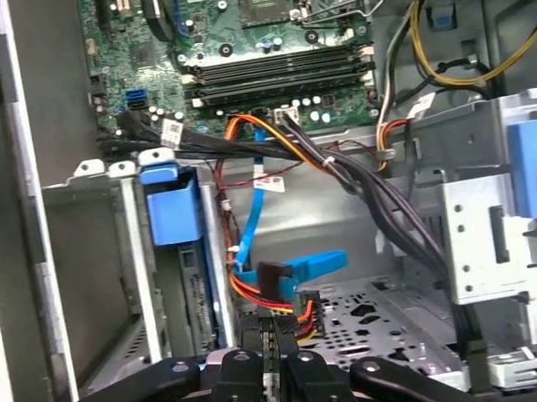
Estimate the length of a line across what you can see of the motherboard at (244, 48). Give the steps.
Real size ~ 24.2 cm
Edges: (86, 48), (371, 48)
Apparent size = 371 - 86 = 285 px
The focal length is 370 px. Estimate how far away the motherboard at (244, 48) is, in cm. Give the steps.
Distance = focal length * real size / apparent size = 370 * 24.2 / 285 = 31.4 cm
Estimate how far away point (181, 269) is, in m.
0.191
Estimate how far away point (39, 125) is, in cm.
18.9
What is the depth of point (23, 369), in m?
0.171
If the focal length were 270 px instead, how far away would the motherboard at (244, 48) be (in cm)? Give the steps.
Distance = focal length * real size / apparent size = 270 * 24.2 / 285 = 22.9 cm
